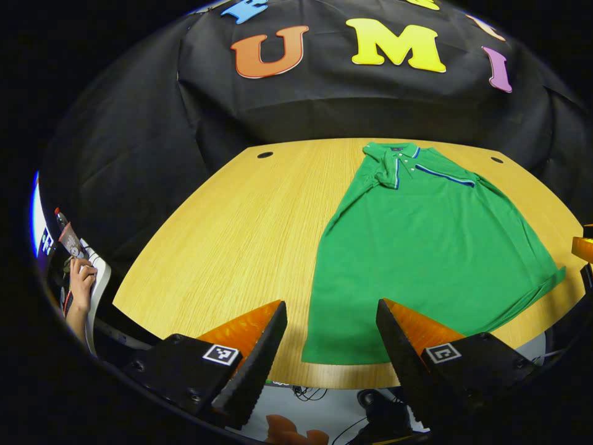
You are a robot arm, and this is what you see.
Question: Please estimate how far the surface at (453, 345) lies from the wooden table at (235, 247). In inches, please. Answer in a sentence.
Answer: The Euclidean distance from the surface at (453, 345) to the wooden table at (235, 247) measures 11.4 in.

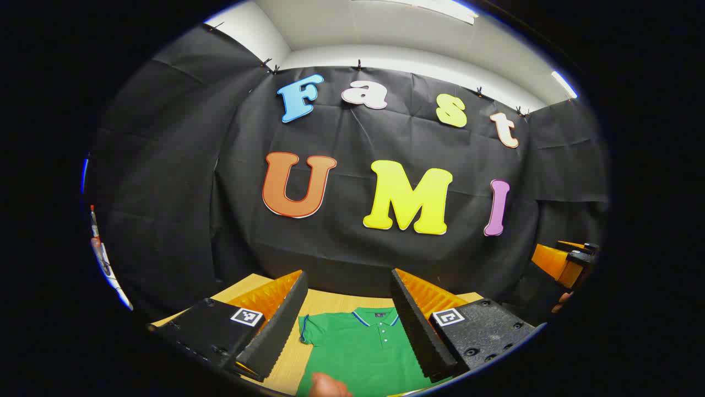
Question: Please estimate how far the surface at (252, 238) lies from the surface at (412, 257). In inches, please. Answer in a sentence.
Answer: The Euclidean distance from the surface at (252, 238) to the surface at (412, 257) measures 26.2 in.

